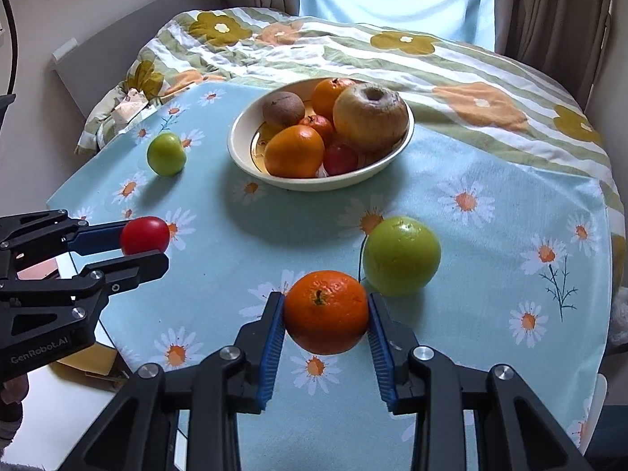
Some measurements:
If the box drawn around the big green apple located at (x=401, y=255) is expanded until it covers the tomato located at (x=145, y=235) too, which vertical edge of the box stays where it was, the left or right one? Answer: right
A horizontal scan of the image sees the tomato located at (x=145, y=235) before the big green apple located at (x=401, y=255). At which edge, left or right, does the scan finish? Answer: right
